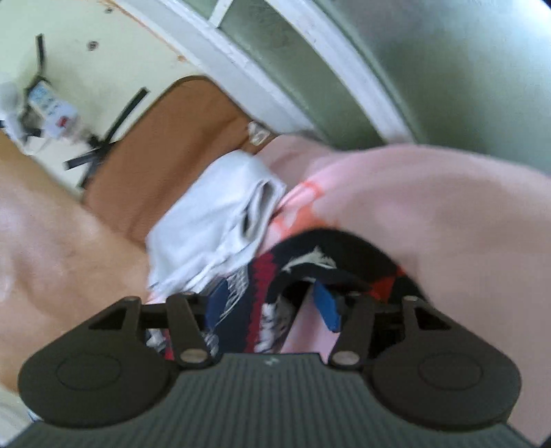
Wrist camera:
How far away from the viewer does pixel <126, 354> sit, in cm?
~5.5 centimetres.
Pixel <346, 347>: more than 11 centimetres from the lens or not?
Nope.
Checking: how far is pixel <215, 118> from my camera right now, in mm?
~359 millimetres.
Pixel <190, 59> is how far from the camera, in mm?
~326 millimetres.
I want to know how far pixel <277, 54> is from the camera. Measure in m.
~0.347 metres.
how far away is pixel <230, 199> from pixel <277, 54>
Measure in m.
~0.284 metres.
